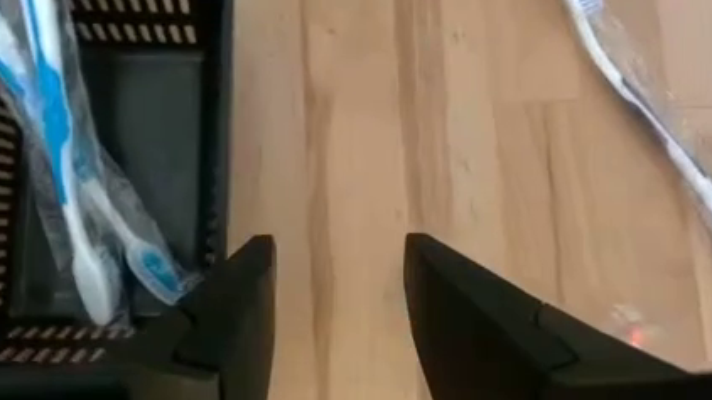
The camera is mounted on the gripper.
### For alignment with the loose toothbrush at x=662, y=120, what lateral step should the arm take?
17.6 centimeters right.

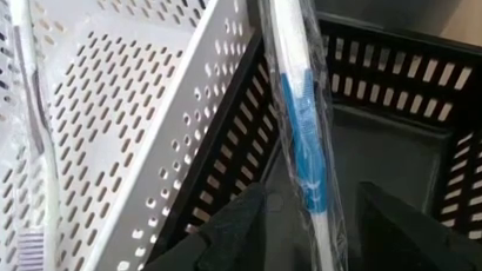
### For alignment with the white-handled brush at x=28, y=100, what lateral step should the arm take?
12.5 centimeters left.

